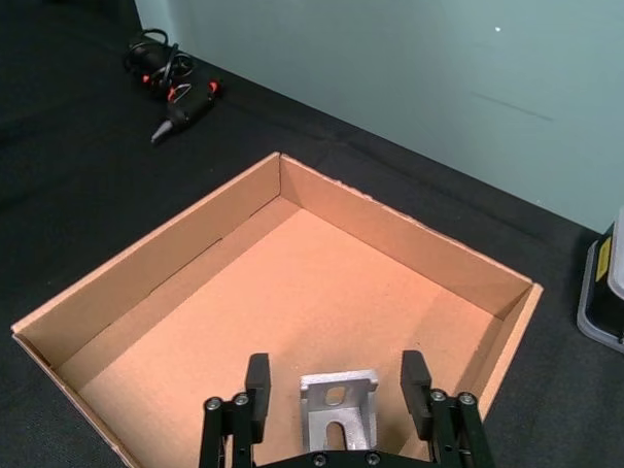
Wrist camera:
**Is the box at (152, 260) located more distant from the camera compared to the iron at (339, 408)?
Options: Yes | No**
Yes

**What's the distance to the spot at pixel (455, 147) from the camera position?
Options: 66.8 centimetres | 212.1 centimetres | 119.0 centimetres | 377.9 centimetres**
66.8 centimetres

**Camera-to-spot at pixel (23, 141) range?
Options: 58.8 centimetres | 37.0 centimetres**
37.0 centimetres

**The spot at pixel (359, 306) — depth?
Options: 43.5 centimetres | 26.3 centimetres**
26.3 centimetres

**Find the depth of the spot at pixel (356, 441).
Options: 19.7 centimetres | 10.7 centimetres | 5.9 centimetres**
19.7 centimetres

